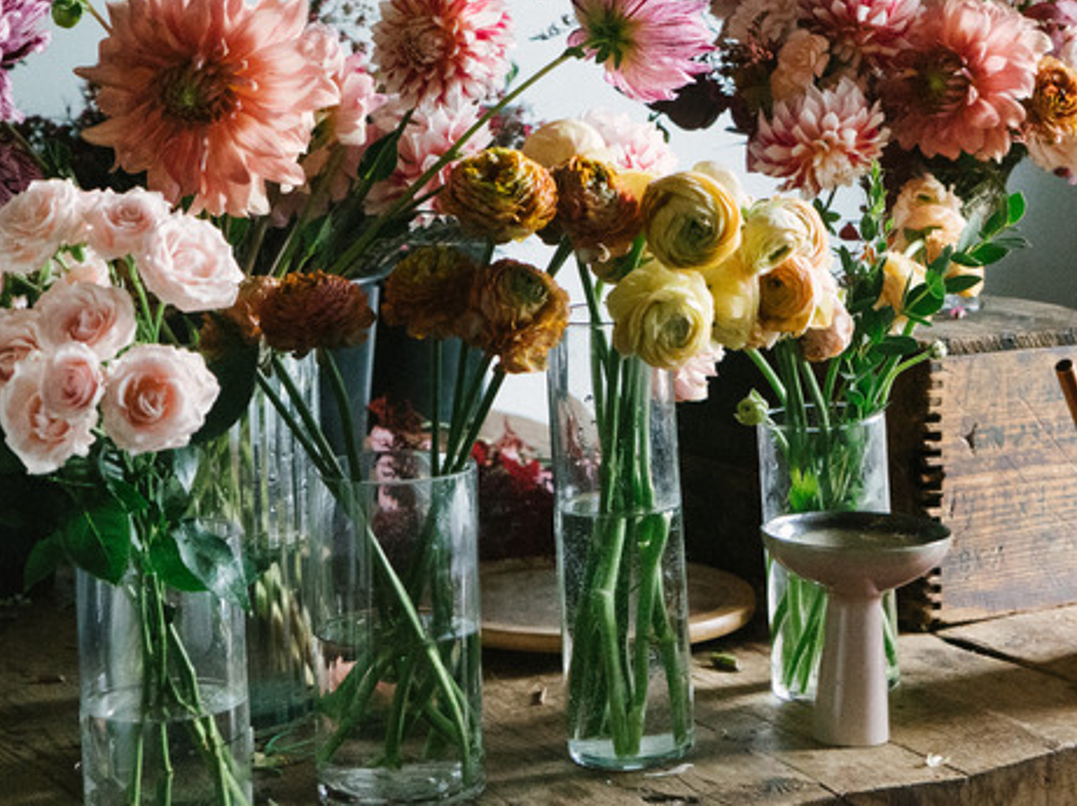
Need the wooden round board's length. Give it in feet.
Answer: approximately 0.6 feet
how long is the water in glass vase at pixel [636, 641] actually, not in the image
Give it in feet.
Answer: approximately 0.5 feet
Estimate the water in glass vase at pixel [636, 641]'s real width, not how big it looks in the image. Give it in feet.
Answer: approximately 0.2 feet
